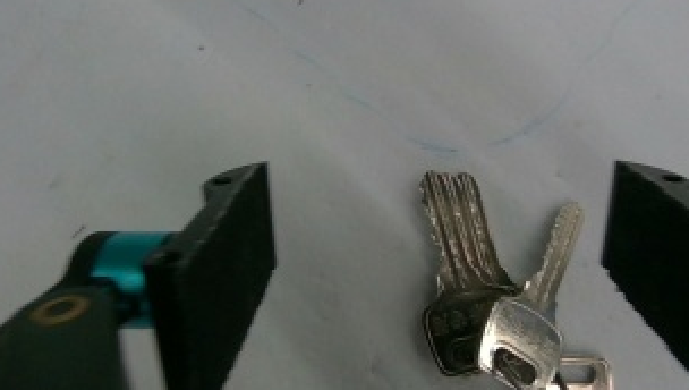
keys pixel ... (492, 295)
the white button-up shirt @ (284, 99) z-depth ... no white button-up shirt in view
